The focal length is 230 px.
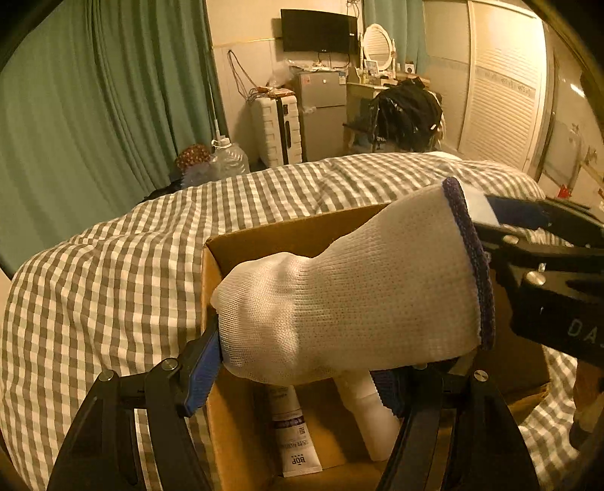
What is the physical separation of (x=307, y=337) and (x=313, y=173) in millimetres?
335

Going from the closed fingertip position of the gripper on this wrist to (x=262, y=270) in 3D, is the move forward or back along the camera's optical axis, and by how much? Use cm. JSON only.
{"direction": "back", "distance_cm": 2.3}

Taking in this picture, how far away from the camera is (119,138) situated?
1328mm

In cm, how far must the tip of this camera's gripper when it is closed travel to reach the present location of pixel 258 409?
10.1

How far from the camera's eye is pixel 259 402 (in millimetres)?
169

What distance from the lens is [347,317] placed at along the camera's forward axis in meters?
0.076

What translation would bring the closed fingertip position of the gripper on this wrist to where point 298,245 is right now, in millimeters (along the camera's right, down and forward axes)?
(4, -44, 41)

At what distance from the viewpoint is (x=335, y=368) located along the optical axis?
85 mm

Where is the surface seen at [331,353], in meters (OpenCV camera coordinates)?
(0.015, 0.036, 0.082)

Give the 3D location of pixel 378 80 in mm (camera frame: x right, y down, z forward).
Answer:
(786, -1632, 1557)

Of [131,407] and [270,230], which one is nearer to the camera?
[131,407]

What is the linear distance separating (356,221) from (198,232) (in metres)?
0.187

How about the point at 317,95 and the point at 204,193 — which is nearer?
the point at 204,193

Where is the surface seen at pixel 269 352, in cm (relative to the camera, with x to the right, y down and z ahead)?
(-1.0, 3.9, 9.1)

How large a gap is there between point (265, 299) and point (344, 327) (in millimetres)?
37

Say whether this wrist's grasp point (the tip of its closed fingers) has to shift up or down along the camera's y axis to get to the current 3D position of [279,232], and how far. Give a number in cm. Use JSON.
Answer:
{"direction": "up", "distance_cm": 5.2}

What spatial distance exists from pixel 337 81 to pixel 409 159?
1.598 metres

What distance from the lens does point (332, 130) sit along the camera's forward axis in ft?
5.539

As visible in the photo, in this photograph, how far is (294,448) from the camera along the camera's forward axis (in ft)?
0.474

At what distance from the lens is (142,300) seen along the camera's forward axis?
196mm

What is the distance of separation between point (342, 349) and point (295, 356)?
0.067 ft

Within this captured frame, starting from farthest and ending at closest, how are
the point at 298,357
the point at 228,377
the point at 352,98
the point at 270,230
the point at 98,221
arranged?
the point at 352,98 > the point at 98,221 > the point at 270,230 > the point at 228,377 > the point at 298,357

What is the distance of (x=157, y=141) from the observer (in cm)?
161.6

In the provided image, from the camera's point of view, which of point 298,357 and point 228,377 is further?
point 228,377

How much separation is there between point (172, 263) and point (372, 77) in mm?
2323

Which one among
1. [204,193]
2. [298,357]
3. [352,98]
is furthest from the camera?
[352,98]

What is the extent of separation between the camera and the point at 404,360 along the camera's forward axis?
6.5 centimetres
